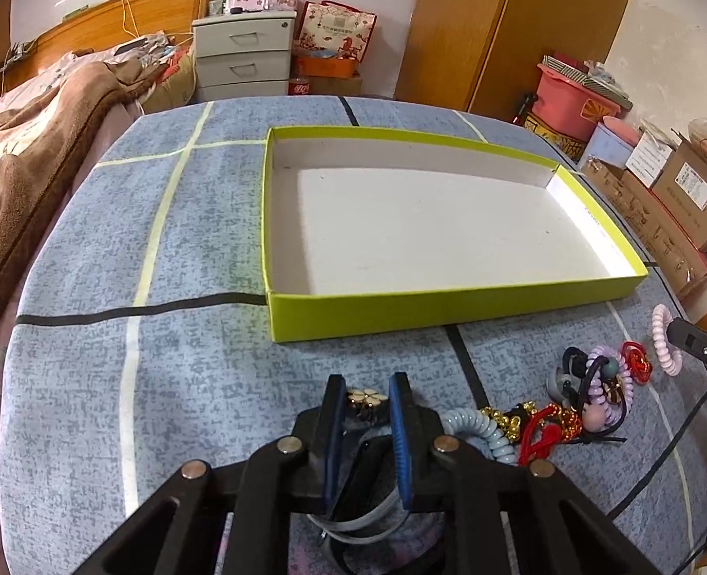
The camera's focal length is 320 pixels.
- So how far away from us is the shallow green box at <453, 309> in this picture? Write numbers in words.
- Fourteen centimetres
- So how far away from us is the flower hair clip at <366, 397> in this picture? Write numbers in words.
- Twelve centimetres
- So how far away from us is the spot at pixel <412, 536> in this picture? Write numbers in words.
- Nine centimetres
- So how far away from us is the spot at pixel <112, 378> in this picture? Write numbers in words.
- Eleven centimetres
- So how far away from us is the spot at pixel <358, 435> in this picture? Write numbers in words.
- Eleven centimetres
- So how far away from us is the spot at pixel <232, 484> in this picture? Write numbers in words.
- Six centimetres
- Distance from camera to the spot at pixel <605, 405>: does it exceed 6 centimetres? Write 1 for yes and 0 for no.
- 1
